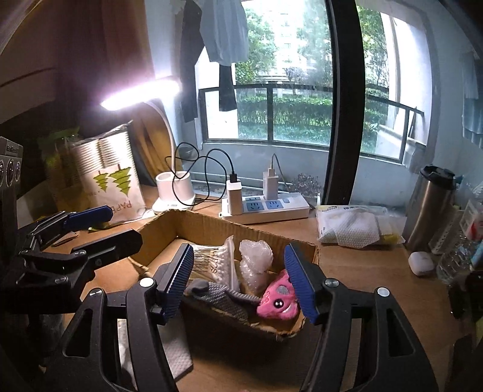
Tell me how far it is between the pink plush toy seen at x=278, y=301 and point x=155, y=172.
(A) 0.697 m
(B) 0.463 m
(B)
How far away from the viewer does point x=155, y=172 sit?
(A) 0.343 m
(B) 0.497 m
(B)
How far is the pink plush toy seen at x=278, y=301 from where the picture was taken?
(A) 0.067 m
(B) 0.317 m
(C) 0.189 m
(D) 0.112 m
(C)
Give me the range from the camera to point x=129, y=202.
(A) 0.177 m
(B) 0.786 m
(C) 0.084 m
(D) 0.373 m
(D)
Let me know the depth of point x=341, y=252.
(A) 0.601 m
(B) 2.623 m
(C) 0.288 m
(D) 1.256 m
(C)
How far away from the viewer does point x=356, y=79 sit?
(A) 0.416 m
(B) 0.296 m
(B)
Along the viewing direction, how far away is point x=255, y=213?
(A) 0.203 m
(B) 0.109 m
(C) 0.376 m
(C)
Next: point x=92, y=231 or point x=176, y=86, which is closer to the camera?
(A) point x=92, y=231
(B) point x=176, y=86
(B)
